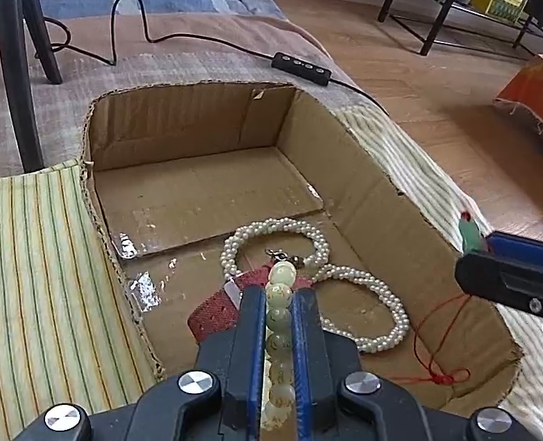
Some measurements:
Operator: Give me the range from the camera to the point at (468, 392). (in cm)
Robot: 22.4
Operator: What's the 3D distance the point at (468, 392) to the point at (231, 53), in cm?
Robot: 41.8
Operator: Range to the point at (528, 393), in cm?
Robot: 25.7
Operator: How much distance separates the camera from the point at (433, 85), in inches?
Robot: 57.0
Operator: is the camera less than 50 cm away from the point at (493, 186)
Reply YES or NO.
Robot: NO
